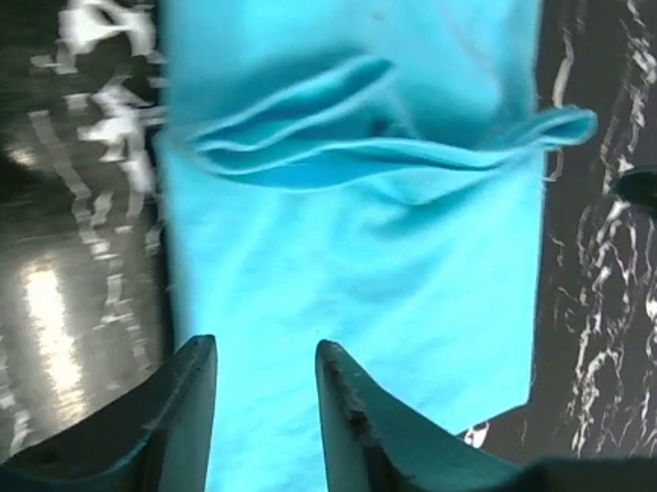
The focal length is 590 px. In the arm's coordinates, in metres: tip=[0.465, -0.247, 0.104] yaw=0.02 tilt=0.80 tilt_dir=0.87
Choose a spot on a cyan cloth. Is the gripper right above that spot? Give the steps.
Cyan cloth: pixel (353, 143)
Where the gripper would land: (131, 268)
Gap right in the picture ≈ 0.074 m
Gap up in the picture ≈ 0.047 m
Picture right, in the arm's axes = (cos(yaw), sin(yaw)) = (cos(0.02), sin(0.02)) = (1.000, 0.020)
Picture up, in the arm's axes = (-sin(yaw), cos(yaw)) = (-0.020, 1.000)
Move = gap right * picture right + gap up * picture up = 0.074 * (1.000, 0.020) + 0.047 * (-0.020, 1.000) = (0.073, 0.048) m
New position = tip + move = (0.465, -0.247) + (0.073, 0.048) = (0.538, -0.199) m
Length of the move = sqrt(0.073^2 + 0.048^2) = 0.087 m
Lined up (within 0.02 m)? 0.087 >= 0.02, so no
